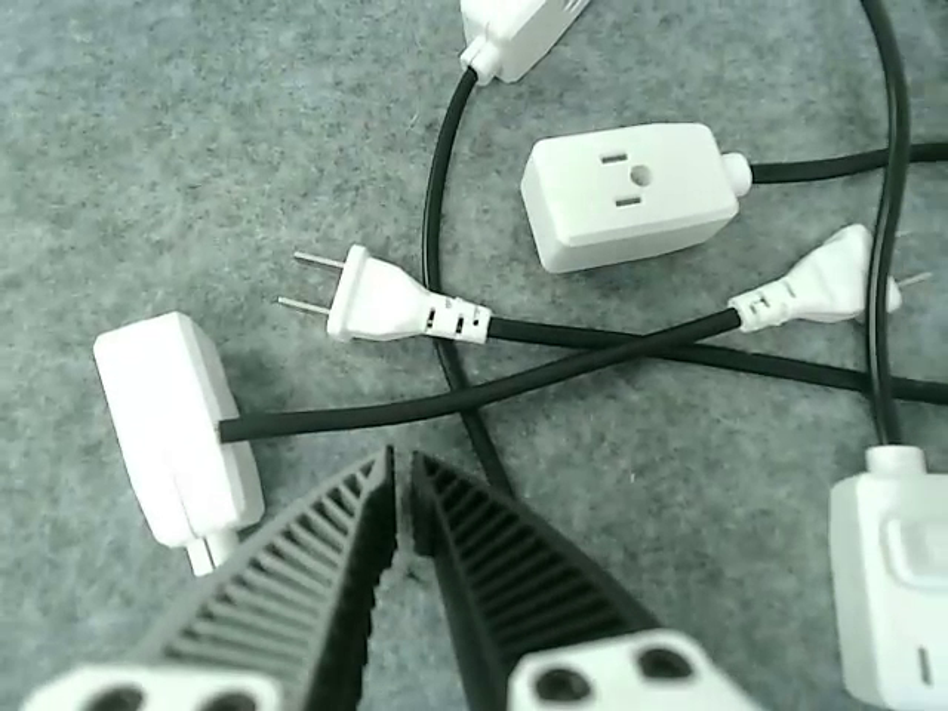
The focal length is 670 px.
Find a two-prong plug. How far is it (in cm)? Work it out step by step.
Location: (379, 304)
Edge pixels: (369, 340), (403, 271)
Apparent size = sqrt((403 - 369)^2 + (340 - 271)^2) = 77 px
Actual size ≈ 1.9 cm
Depth = focal length * actual size / apparent size = 670 * 1.9 / 77 = 16.5 cm
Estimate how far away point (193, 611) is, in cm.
8.5
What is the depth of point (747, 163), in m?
0.175
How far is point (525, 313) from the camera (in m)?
0.179
